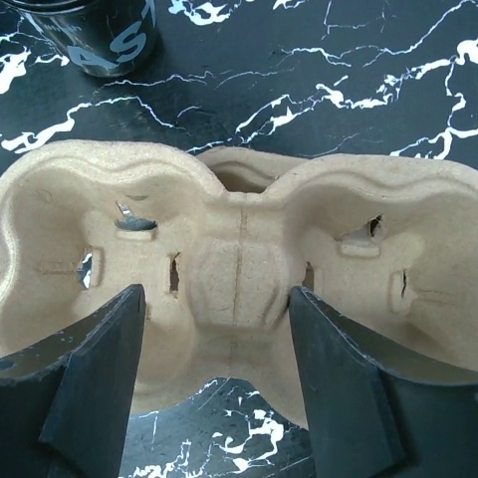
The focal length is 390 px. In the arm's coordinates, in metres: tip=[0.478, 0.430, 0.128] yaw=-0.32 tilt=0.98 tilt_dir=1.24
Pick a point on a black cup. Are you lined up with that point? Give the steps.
Black cup: at (108, 37)
Going straight down, the gripper lands at: (216, 294)
Offset right in the picture ≈ -0.057 m
Offset up in the picture ≈ 0.137 m
Picture right, in the arm's axes = (cos(yaw), sin(yaw)) = (cos(-0.32), sin(-0.32)) = (0.949, -0.315)
Picture up, in the arm's axes = (-sin(yaw), cos(yaw)) = (0.315, 0.949)
Move = offset right * picture right + offset up * picture up = -0.057 * (0.949, -0.315) + 0.137 * (0.315, 0.949) = (-0.011, 0.148) m
New position = tip + move = (0.478, 0.430) + (-0.011, 0.148) = (0.467, 0.578) m
Length of the move = sqrt((-0.011)^2 + 0.148^2) = 0.148 m
Lined up (within 0.02 m)? 0.148 >= 0.02, so no
